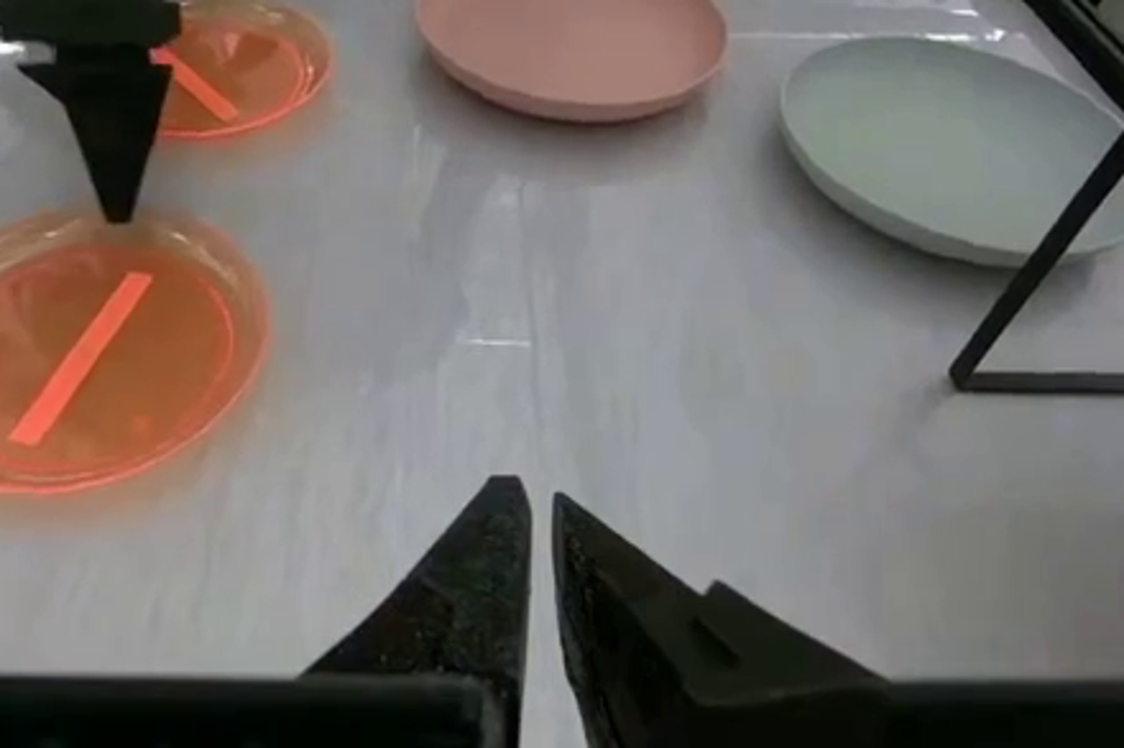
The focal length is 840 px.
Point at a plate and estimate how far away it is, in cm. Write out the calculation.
Location: (570, 29)
Opposite edges: (416, 12), (723, 51)
Span in pixels = √((723 - 416)² + (51 - 12)²) = 309 px
Actual span ≈ 18.9 cm
Distance = focal length · actual span / span in pixels = 840 · 18.9 / 309 = 51.4 cm
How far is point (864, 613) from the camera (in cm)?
29.8
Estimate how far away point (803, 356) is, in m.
0.376
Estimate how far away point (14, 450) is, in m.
0.322
